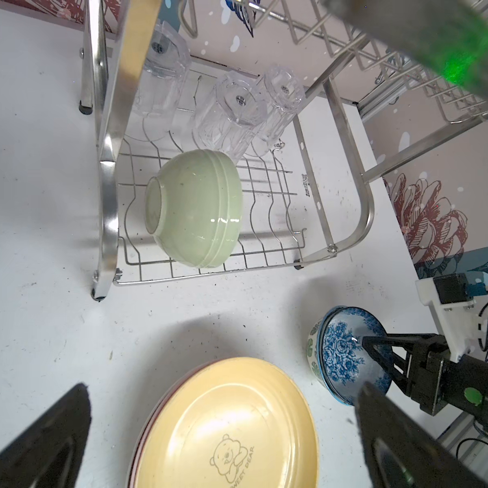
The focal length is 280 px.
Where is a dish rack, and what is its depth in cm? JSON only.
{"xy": [273, 239], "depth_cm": 45.5}
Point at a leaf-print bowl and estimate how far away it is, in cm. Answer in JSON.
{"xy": [349, 368], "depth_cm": 40.5}
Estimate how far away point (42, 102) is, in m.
0.338
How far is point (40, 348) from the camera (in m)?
0.268
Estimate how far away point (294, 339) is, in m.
0.417
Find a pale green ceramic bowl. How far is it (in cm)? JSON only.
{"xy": [194, 192], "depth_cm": 23.4}
